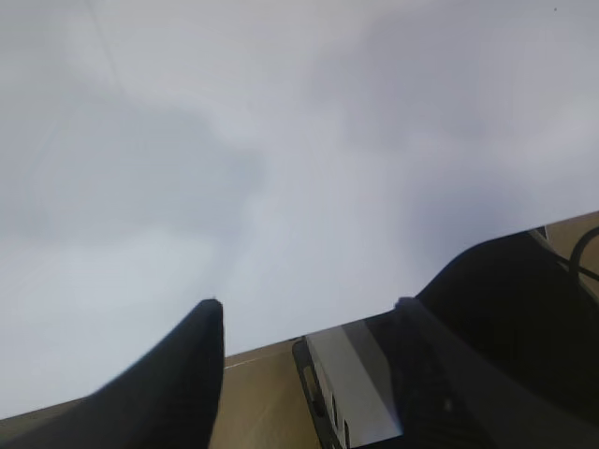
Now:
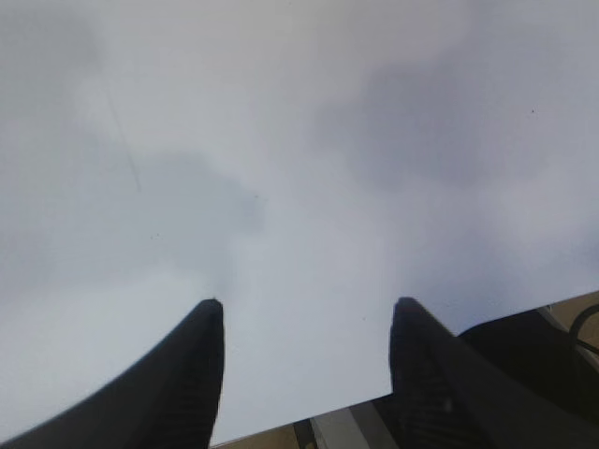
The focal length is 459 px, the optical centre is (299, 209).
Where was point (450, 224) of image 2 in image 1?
[455, 143]
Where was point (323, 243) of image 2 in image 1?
[321, 163]
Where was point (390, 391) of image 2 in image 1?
[387, 311]
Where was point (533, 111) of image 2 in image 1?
[551, 18]
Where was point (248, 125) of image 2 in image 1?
[239, 31]
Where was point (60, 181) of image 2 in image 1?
[37, 92]
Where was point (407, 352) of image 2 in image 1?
on the gripper
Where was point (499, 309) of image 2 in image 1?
[501, 231]
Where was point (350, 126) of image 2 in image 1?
[351, 33]
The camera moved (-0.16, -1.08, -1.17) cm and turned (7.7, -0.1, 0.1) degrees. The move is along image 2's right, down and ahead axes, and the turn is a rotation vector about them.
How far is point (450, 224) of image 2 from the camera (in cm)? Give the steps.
In image 1: (455, 143)
Lens distortion: small
With the camera's turn undone = (455, 143) rotated by (-7.7, 0.1, -0.1) degrees = (454, 205)
Disparity in y = 205 − 224 = -19 px
Pixels from centre = 205 − 209 = -4 px
Depth = (focal length × move down − pixels from centre × move ahead) / disparity = (459 × (-1.08) − (-4) × (-1.17)) / (-19) = (-495.72 − 4.68) / (-19) = -500.4 / (-19) = 26.3 cm
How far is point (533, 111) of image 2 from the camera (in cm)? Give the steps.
In image 1: (551, 18)
Lens distortion: small
With the camera's turn undone = (551, 18) rotated by (-7.7, 0.1, -0.1) degrees = (540, 86)
Disparity in y = 86 − 111 = -25 px
Pixels from centre = 86 − 209 = -123 px
Depth = (focal length × move down − pixels from centre × move ahead) / disparity = (459 × (-1.08) − (-123) × (-1.17)) / (-25) = (-495.72 − 143.91) / (-25) = -639.63 / (-25) = 25.6 cm
